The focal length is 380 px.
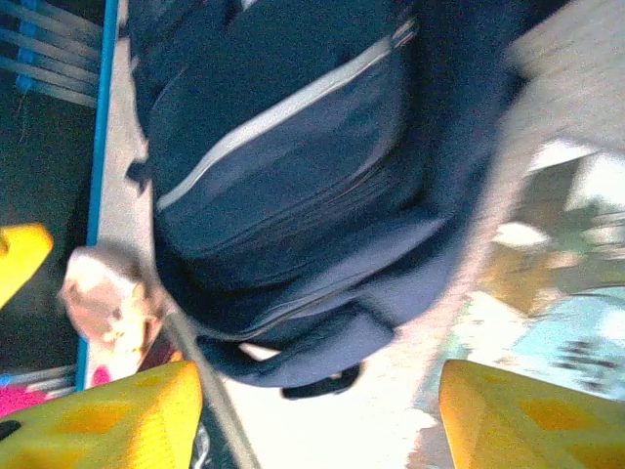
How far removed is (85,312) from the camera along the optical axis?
0.50 metres

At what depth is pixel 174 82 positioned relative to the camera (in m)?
0.32

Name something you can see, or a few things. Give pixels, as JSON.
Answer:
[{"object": "black strap", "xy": [317, 388]}]

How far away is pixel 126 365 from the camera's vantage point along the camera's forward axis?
1.436 ft

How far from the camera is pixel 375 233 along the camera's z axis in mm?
183

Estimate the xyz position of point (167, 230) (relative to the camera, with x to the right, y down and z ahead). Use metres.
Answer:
(-0.122, -0.007, 0.319)

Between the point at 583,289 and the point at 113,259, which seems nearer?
the point at 583,289

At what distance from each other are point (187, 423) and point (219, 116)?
227 mm

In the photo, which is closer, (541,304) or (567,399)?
(567,399)

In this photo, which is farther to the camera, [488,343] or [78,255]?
[78,255]

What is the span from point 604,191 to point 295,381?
189 millimetres

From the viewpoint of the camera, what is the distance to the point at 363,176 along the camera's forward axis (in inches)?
7.48

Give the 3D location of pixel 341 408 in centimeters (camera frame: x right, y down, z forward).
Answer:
(1.9, 11.9, 26.6)

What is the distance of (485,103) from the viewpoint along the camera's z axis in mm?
161

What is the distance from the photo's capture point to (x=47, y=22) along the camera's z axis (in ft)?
1.76

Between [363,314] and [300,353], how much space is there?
0.05m

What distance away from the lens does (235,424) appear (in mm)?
339

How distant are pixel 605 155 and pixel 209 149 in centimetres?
23.3
